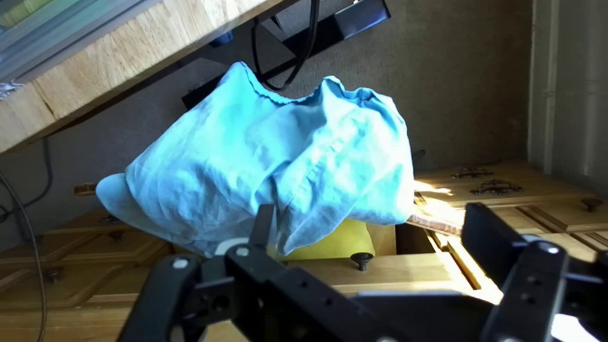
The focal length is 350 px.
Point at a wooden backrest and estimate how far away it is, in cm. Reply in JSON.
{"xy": [436, 223], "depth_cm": 60.1}
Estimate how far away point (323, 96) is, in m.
0.34
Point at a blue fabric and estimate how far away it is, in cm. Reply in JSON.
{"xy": [285, 166], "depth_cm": 33.1}
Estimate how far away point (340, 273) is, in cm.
47.4
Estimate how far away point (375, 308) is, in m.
0.09
